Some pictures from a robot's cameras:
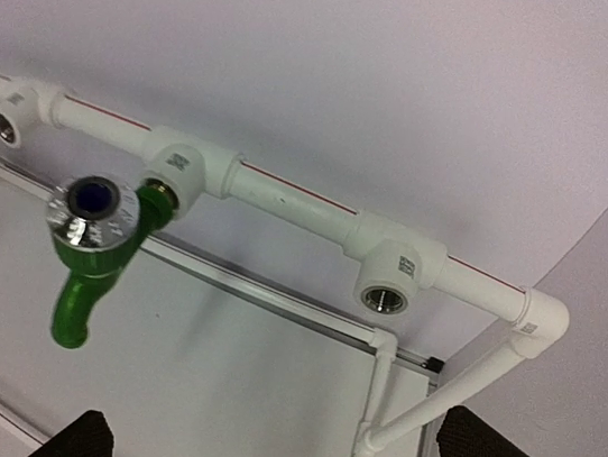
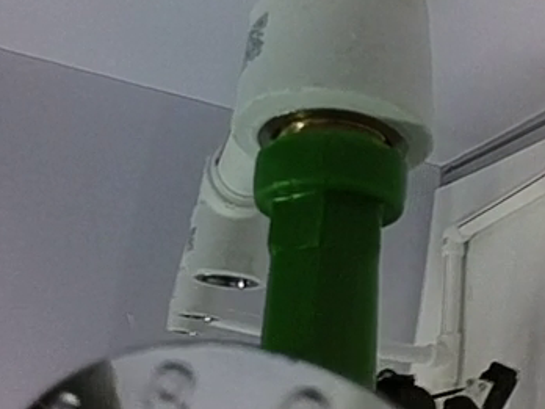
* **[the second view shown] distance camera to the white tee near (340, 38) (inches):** 3.4
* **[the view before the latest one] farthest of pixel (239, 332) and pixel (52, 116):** pixel (239, 332)
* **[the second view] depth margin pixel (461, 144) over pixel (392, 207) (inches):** 28.3
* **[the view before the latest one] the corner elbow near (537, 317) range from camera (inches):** 9.2
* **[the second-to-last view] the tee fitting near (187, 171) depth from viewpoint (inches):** 8.4
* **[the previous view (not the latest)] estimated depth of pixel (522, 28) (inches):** 12.3
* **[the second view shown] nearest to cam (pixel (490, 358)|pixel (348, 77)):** pixel (348, 77)
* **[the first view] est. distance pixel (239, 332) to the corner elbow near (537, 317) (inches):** 18.1
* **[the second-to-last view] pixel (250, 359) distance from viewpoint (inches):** 22.3
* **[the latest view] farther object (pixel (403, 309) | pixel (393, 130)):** pixel (403, 309)
